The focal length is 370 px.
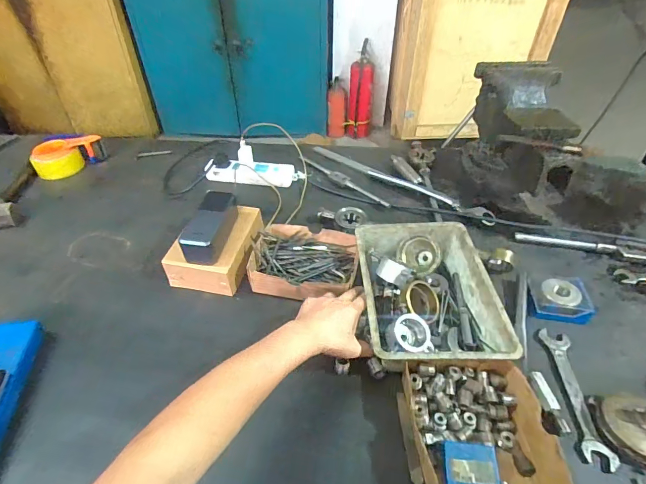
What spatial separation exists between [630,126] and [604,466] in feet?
3.441

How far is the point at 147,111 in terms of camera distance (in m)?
2.292

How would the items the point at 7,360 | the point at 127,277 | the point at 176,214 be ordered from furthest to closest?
1. the point at 176,214
2. the point at 127,277
3. the point at 7,360

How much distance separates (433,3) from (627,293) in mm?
1542

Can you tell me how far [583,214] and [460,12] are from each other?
1.354 m

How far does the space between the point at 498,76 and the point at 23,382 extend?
1.010 m

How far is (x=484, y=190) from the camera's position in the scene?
84.1cm

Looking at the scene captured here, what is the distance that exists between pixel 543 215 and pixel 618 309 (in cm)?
22.2

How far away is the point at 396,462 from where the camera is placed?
1.411ft

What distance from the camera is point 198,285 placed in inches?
23.76

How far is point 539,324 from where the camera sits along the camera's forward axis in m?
0.560

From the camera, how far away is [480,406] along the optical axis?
467 mm

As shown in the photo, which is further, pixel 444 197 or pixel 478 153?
pixel 478 153

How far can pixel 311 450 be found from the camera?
1.425 feet

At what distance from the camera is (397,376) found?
1.657 feet

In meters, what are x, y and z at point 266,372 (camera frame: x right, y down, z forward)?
(-0.057, 0.128, 0.364)

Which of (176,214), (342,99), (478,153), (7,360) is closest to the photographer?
(7,360)

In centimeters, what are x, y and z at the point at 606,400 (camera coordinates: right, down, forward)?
(32.4, 18.3, 46.4)

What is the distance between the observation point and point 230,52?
2008mm

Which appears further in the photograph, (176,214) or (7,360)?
(176,214)

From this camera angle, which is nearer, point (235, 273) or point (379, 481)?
point (379, 481)

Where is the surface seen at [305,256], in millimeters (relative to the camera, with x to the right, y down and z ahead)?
(-31, 25, 623)

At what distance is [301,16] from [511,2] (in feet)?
3.213
